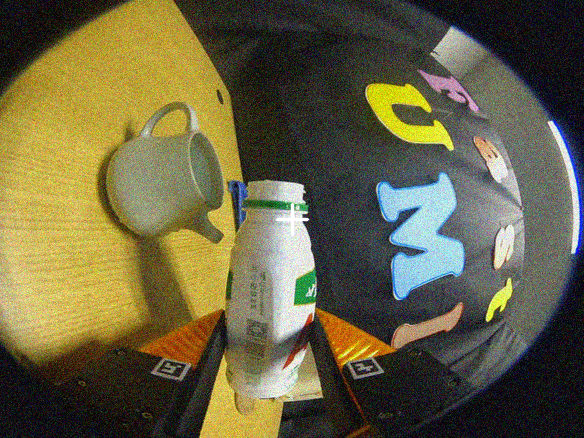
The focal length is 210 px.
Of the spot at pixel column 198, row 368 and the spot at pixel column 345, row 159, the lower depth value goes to the spot at pixel column 198, row 368.
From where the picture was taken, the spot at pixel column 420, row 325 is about 47.6cm away.
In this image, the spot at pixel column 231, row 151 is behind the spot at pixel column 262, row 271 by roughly 40.4cm.
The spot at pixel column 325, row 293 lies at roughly 50.2cm from the camera.
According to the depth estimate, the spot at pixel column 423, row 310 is 47.5cm from the camera.
